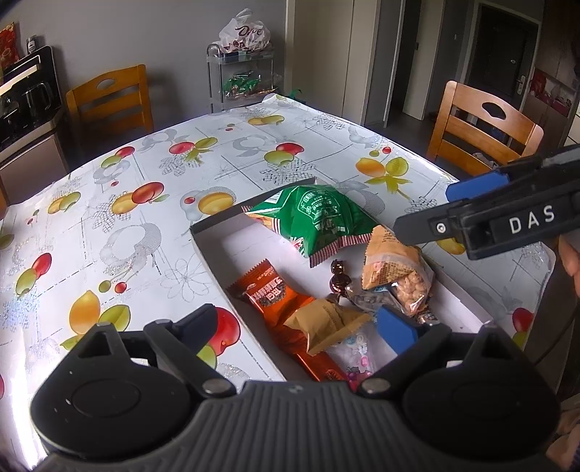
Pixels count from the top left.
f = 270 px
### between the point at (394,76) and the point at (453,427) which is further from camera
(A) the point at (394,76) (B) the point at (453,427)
A

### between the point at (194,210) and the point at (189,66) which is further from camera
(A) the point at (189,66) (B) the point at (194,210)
A

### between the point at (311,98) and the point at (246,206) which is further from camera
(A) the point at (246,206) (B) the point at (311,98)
B

